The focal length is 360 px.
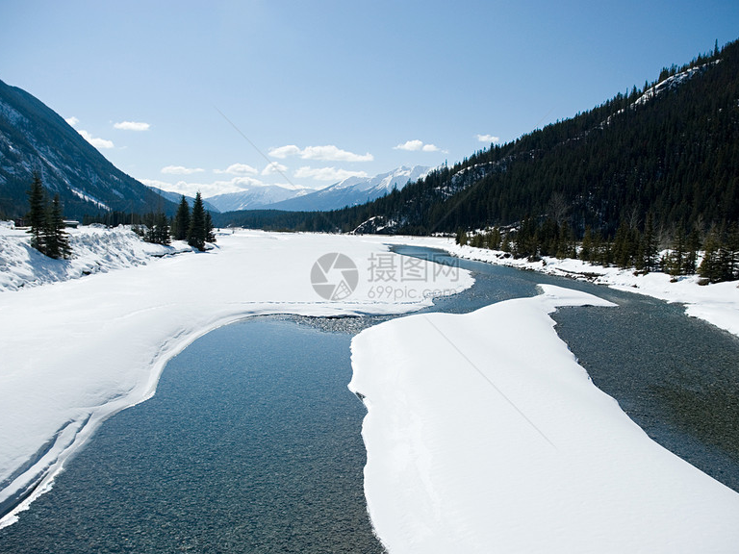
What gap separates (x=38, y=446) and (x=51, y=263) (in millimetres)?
21110

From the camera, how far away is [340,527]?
5142 mm

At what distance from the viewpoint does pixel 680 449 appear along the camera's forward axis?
22.8 feet

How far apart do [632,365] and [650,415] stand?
3.91m

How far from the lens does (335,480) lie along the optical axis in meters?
6.16

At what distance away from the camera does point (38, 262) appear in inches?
848

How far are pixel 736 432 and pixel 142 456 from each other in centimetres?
1234

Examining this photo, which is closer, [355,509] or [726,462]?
[355,509]

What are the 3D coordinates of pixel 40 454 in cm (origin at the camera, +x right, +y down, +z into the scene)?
(-561, 305, 646)

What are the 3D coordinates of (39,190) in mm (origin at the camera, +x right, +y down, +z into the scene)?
(-23485, -6141, 26956)

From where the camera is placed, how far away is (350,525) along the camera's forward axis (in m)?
5.17

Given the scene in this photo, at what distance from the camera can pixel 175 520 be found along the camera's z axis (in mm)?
5282

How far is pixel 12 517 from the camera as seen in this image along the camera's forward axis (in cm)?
530

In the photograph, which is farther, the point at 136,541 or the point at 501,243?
the point at 501,243

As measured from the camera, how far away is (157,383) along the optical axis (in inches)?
392

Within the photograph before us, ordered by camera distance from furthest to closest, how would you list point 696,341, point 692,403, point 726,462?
point 696,341 > point 692,403 > point 726,462

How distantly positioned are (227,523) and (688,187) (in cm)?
10328

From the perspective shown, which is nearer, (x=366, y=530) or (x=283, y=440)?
(x=366, y=530)

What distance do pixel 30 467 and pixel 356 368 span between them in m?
7.31

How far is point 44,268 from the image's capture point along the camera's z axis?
70.0 feet

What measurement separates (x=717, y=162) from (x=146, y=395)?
10817 centimetres

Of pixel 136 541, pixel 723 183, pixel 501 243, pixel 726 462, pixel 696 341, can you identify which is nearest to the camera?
pixel 136 541

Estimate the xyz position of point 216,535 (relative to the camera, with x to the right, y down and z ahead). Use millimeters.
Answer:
(-2089, 3542, 5053)
